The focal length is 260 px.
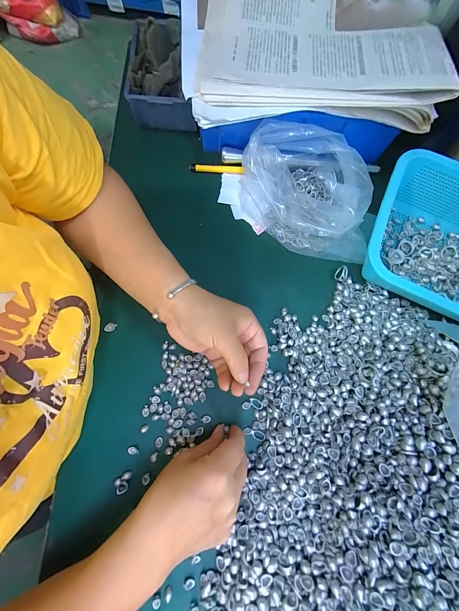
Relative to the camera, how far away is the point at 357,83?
26.8 centimetres

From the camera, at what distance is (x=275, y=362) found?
0.321 m

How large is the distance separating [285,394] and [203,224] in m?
0.249

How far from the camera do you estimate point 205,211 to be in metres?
0.362

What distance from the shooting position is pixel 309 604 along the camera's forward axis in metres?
0.241

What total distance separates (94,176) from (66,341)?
149 mm

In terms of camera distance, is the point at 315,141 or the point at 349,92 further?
the point at 315,141

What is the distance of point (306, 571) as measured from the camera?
253 millimetres

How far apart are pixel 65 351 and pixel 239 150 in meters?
0.334

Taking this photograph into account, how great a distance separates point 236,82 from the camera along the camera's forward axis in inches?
10.78

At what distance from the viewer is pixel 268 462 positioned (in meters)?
0.290

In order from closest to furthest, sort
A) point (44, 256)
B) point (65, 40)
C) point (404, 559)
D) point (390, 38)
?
point (44, 256), point (404, 559), point (390, 38), point (65, 40)

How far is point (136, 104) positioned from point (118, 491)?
477mm

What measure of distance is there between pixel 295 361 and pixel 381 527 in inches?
6.90

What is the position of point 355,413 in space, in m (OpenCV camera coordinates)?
(0.145, 0.123, 0.293)

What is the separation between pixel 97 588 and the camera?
196 mm

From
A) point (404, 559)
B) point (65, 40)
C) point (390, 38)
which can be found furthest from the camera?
point (65, 40)

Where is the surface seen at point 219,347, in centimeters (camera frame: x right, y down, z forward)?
(-0.8, 3.9, 23.7)

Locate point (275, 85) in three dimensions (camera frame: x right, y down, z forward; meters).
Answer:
(0.051, -0.244, 0.275)

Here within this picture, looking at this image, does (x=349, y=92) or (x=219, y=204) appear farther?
(x=219, y=204)

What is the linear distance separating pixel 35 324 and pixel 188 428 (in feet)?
0.628

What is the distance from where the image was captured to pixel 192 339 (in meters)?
0.246

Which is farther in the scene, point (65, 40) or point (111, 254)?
point (65, 40)
